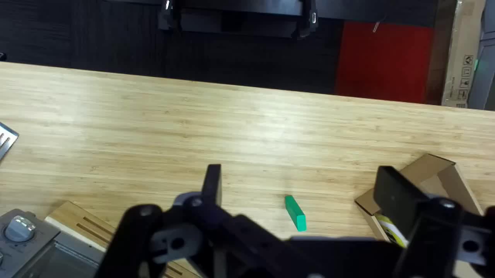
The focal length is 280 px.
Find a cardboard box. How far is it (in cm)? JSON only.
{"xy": [466, 26], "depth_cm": 125.5}
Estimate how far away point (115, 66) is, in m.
1.295
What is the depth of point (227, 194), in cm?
56.0
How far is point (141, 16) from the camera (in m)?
1.273
